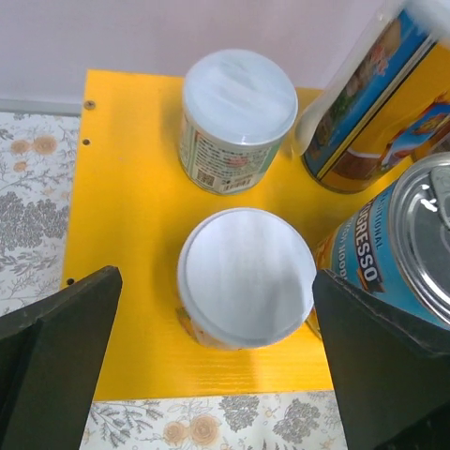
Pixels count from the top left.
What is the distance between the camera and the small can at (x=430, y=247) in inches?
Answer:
6
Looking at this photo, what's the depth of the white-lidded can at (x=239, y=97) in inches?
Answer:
8
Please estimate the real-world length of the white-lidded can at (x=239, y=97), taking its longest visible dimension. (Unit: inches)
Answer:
4
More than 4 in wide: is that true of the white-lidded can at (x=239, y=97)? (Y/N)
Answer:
N
